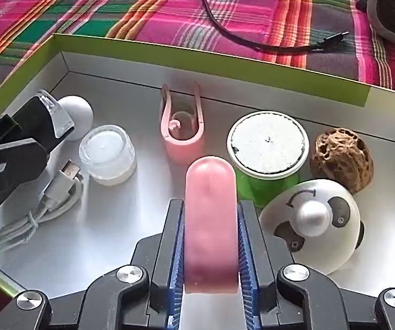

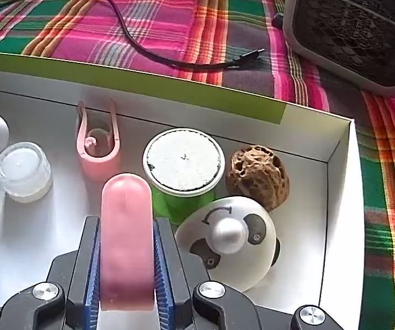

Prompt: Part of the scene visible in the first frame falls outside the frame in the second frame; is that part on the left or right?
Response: Left.

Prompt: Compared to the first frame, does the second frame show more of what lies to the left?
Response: No.

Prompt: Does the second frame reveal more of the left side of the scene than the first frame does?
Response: No.

